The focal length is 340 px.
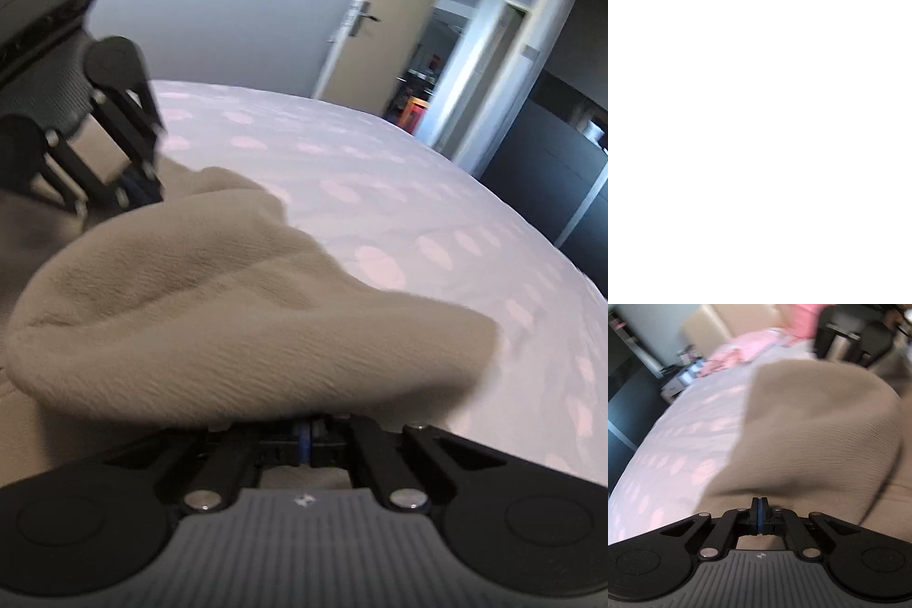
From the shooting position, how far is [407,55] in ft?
6.669

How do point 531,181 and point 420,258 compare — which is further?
point 531,181

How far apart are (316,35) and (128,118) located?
1.987 metres

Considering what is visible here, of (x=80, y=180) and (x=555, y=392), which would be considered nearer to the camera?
(x=80, y=180)

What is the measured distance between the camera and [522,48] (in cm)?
142.2

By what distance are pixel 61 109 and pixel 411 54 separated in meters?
2.745

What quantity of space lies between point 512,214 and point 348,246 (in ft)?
3.017

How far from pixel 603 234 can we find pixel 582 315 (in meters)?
1.394

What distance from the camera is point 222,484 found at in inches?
2.41

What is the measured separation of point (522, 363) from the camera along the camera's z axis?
1.288 feet

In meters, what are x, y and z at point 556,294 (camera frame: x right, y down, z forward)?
(0.578, -0.025, 0.653)

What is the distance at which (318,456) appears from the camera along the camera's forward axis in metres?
0.088

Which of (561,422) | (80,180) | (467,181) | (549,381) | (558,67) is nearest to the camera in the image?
(80,180)

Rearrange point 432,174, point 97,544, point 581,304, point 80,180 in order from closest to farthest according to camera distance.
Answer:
point 97,544, point 80,180, point 581,304, point 432,174

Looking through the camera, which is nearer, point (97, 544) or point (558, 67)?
point (97, 544)

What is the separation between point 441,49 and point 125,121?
5.187m

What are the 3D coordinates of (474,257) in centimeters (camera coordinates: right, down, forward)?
(30.5, -8.4, 57.6)

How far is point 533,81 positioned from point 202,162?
224.3cm

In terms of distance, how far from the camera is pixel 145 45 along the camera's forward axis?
121.4cm

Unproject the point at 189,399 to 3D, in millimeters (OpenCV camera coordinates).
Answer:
(-30, 25, 86)

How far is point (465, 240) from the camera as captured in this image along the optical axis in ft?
2.052

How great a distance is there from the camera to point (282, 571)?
4.1 centimetres

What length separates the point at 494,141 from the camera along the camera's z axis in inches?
72.51
